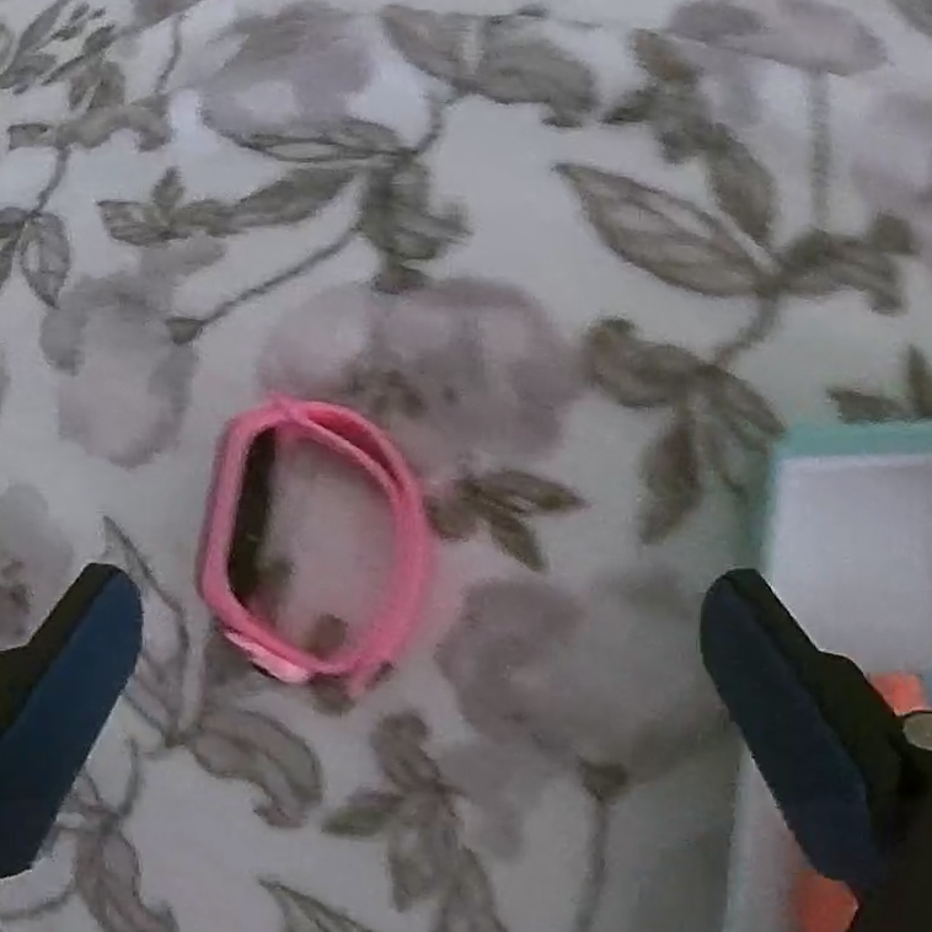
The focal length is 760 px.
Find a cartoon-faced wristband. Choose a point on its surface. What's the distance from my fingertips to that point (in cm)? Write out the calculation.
Where the fingertips would meet: at (420, 566), depth ≈ 12.9 cm
Cartoon-faced wristband: at (240, 482), depth ≈ 16.2 cm
Forward = object depth - fingertip depth = 16.2 - 12.9 = 3.3 cm
Right of the fingertips ≈ -3.9 cm
Down from the fingertips ≈ -0.9 cm
Distance = √(forward² + right² + down²) = √(3.3² + (-3.9)² + (-0.9)²) = 5.2 cm
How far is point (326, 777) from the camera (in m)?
0.150
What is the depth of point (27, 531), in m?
0.187
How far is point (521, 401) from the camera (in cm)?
17.4
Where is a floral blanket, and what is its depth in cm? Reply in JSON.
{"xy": [582, 144], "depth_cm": 19.7}
